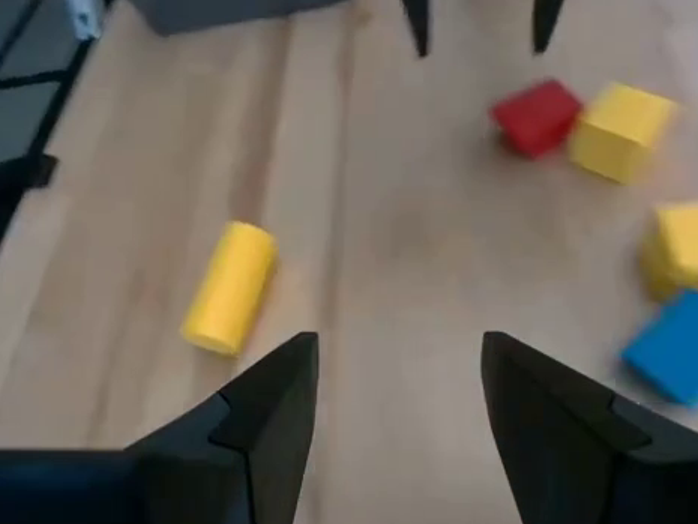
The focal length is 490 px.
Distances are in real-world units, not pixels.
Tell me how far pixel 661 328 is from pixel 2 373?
0.325m

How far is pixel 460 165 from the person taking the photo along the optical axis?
0.875ft

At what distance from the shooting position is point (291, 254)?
26.3cm

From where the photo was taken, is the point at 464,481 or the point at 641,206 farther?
the point at 641,206

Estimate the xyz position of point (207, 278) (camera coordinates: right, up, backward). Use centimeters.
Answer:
(-6.7, -0.8, -23.2)

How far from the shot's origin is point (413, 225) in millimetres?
254

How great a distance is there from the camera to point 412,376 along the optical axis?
216mm

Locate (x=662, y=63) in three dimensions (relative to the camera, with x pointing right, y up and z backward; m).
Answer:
(0.175, 0.111, -0.269)

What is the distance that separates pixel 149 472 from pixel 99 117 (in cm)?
39.0

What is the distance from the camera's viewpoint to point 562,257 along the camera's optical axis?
227 mm

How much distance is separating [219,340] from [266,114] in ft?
0.550

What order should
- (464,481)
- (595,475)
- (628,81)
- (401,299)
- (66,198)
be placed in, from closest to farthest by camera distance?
(595,475)
(464,481)
(401,299)
(628,81)
(66,198)

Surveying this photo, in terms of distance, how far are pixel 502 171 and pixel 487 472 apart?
150mm

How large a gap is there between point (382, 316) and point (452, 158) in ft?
0.329

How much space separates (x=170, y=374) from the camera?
244mm

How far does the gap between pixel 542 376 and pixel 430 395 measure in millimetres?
136

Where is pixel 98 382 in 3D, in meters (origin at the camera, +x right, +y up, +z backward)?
(-0.130, -0.062, -0.251)

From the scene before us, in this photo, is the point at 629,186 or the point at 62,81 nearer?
the point at 629,186

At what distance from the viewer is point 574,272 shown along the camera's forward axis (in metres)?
0.222

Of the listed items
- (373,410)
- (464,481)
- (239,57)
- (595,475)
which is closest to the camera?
(595,475)

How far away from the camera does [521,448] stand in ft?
0.275

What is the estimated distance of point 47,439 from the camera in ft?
0.794

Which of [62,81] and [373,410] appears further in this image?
[62,81]
